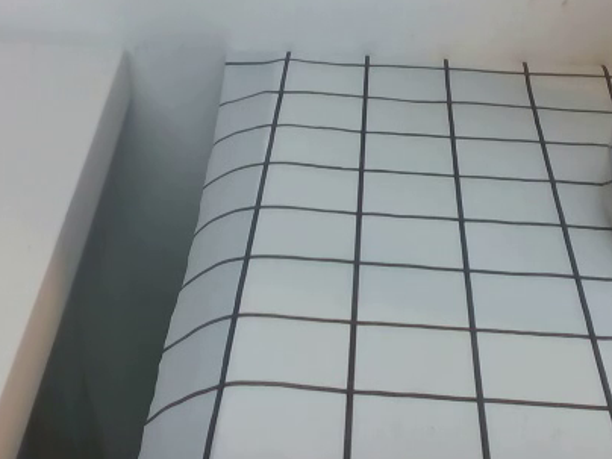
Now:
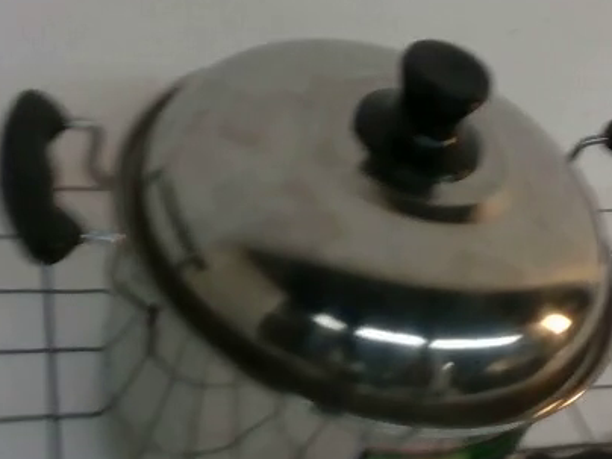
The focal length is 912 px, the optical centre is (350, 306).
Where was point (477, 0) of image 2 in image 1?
out of view
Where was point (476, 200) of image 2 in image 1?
out of view
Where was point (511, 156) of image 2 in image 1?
out of view
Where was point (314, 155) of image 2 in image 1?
out of view
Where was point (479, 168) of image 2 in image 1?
out of view
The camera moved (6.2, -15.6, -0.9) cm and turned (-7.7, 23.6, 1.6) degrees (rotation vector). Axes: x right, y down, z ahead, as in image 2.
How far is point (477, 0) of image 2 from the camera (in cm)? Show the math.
Same point in image 1: out of view, so can't triangulate
Estimated depth ≈ 57.0 cm
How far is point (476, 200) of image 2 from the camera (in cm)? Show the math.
Same point in image 1: out of view, so can't triangulate
Estimated depth ≈ 36.0 cm
